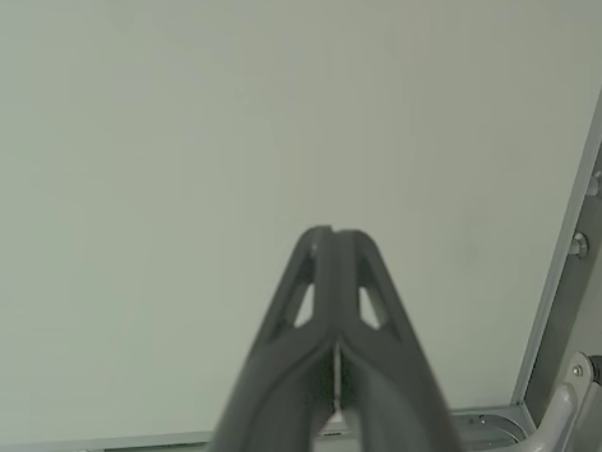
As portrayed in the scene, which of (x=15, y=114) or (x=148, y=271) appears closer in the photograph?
(x=15, y=114)

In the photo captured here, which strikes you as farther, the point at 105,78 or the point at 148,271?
the point at 148,271

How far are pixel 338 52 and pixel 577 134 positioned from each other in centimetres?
33.7

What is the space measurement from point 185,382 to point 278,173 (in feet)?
1.187

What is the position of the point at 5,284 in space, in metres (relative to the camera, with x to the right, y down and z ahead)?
(-0.366, 0.071, 0.784)

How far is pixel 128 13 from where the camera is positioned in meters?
0.629

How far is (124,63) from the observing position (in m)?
0.658

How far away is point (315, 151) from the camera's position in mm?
752

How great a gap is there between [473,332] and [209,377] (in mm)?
403

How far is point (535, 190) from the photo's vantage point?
82.9 centimetres

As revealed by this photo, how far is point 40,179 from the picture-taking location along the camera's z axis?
71.6 cm

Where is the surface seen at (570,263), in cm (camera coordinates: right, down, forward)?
(43.2, 5.9, 98.9)

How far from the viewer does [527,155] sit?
79.5cm

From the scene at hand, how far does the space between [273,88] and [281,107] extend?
0.082 ft

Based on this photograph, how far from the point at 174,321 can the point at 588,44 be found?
63.3 cm

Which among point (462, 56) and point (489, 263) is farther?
point (489, 263)

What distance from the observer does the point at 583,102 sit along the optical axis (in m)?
0.761

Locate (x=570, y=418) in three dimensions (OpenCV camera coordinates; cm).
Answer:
(37.8, 26.8, 87.5)

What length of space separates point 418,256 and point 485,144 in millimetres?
180

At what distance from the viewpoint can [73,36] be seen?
2.076ft

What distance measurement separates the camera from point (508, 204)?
0.834 m
